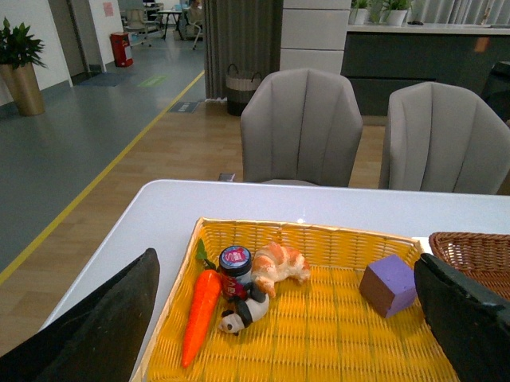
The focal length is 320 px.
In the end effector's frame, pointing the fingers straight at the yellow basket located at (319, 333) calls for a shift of 8 cm to the right and 32 cm down.
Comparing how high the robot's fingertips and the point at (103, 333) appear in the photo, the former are higher.
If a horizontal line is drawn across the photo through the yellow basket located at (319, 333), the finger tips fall above it.
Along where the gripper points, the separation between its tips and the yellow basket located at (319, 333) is 21 cm.
